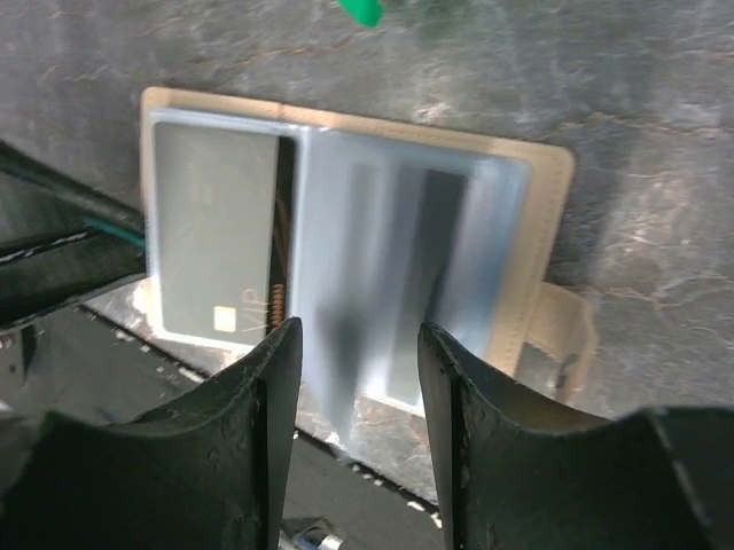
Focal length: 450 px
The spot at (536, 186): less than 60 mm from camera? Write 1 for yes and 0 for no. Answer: 0
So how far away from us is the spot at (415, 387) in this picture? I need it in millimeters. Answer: Somewhere near 163 mm.
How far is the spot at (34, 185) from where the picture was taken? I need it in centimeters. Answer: I'd estimate 15.5 cm.
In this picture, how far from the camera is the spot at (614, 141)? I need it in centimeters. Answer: Approximately 12.5 cm.
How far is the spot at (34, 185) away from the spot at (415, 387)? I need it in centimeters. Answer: It comes to 15.2 cm.
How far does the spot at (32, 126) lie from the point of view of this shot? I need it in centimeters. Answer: Maybe 22.6 cm.
